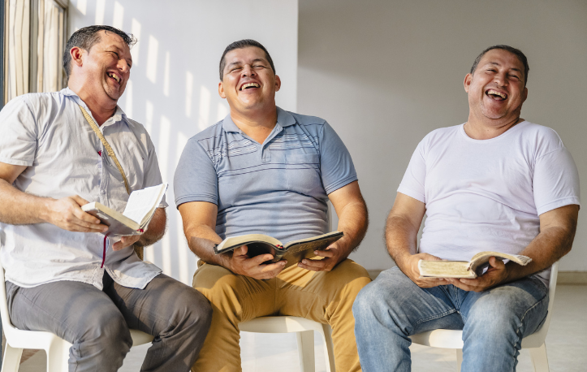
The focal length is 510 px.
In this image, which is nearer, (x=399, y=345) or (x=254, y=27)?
(x=399, y=345)

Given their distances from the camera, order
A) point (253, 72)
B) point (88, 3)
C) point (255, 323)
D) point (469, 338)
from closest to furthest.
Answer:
point (469, 338) < point (255, 323) < point (253, 72) < point (88, 3)

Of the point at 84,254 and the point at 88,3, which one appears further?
the point at 88,3

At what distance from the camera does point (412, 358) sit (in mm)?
2783

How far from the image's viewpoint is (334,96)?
573 centimetres

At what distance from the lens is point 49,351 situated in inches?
55.7

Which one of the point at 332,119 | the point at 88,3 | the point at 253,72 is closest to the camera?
the point at 253,72

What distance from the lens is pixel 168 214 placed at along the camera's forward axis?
3.26m

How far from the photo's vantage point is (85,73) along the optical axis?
178cm

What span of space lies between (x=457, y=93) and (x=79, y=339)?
514 cm

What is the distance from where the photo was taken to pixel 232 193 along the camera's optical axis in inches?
73.7

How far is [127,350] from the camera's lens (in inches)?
56.2

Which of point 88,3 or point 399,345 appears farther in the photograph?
point 88,3

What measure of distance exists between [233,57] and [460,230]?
42.1 inches

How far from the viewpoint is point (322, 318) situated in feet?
5.41

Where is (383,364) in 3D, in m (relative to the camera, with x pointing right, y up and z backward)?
(0.26, -0.51, -1.46)

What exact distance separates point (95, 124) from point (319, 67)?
14.1ft

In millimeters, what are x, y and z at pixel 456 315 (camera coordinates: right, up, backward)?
(501, -398, -1577)

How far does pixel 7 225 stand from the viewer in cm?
155

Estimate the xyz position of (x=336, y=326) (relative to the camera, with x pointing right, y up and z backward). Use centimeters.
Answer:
(14, -45, -164)

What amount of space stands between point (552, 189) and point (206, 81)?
224 cm

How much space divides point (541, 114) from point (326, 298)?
4.88 metres

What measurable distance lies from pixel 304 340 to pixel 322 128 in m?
0.86
